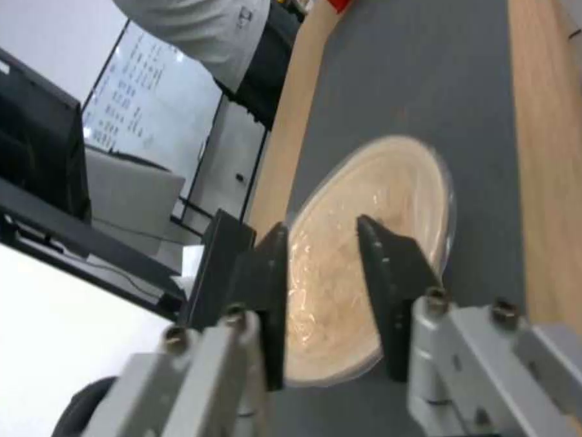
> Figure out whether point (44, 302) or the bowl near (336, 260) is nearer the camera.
the bowl near (336, 260)
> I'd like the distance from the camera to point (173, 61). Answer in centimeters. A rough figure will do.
279 centimeters
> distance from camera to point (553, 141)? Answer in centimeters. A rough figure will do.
20 centimeters
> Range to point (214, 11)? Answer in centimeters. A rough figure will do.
119 centimeters
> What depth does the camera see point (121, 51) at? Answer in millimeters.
2567 millimeters
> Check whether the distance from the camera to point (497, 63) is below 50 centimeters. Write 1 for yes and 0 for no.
1
